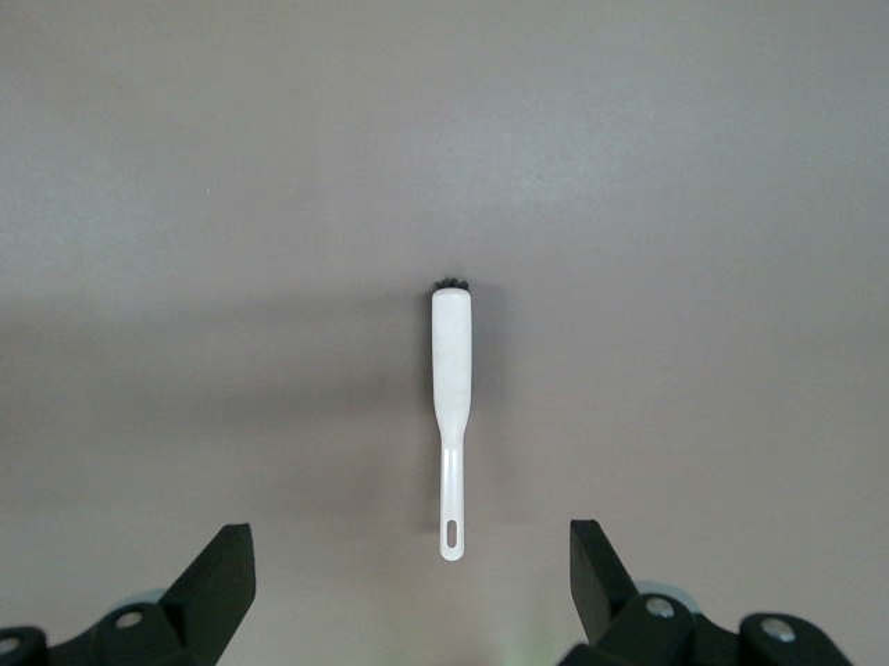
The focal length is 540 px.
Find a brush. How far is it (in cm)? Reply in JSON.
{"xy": [450, 373], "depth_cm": 54.0}
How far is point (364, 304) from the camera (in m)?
0.576
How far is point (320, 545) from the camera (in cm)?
63.8
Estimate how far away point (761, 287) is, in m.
0.564
